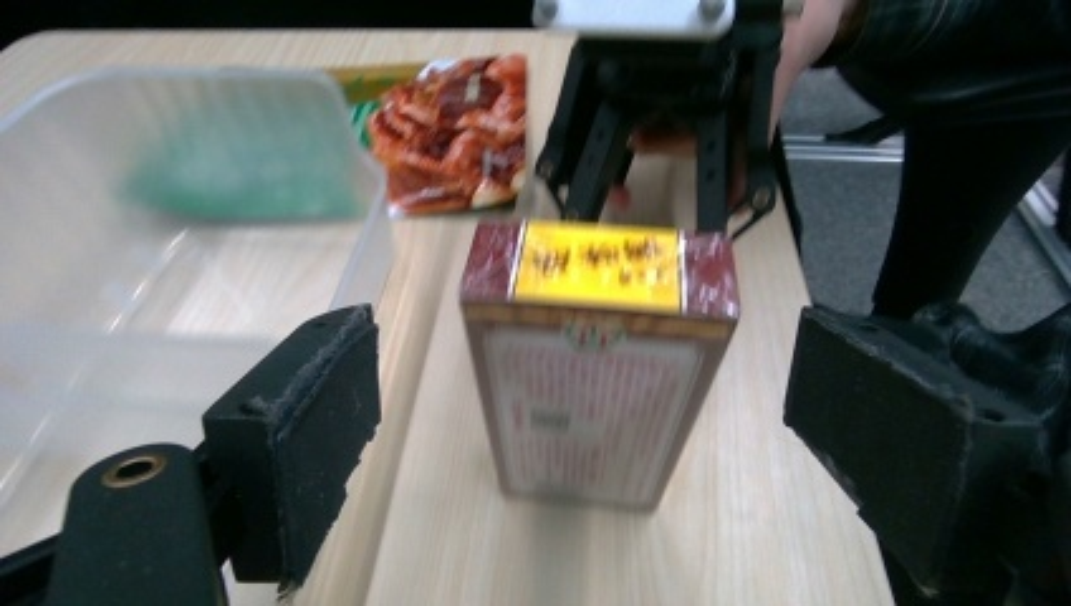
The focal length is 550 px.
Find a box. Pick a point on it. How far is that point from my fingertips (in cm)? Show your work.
Where the fingertips would meet: at (582, 340), depth ≈ 11.4 cm
Box: at (599, 304), depth ≈ 12.5 cm
Forward = object depth − fingertip depth = 12.5 − 11.4 = 1.1 cm
Right of the fingertips ≈ 0.5 cm
Down from the fingertips ≈ -0.7 cm
Total distance = √(forward² + right² + down²) = √(1.1² + 0.5² + (-0.7)²) = 1.4 cm
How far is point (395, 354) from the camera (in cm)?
25.2
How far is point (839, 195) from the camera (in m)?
1.15
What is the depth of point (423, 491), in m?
0.21
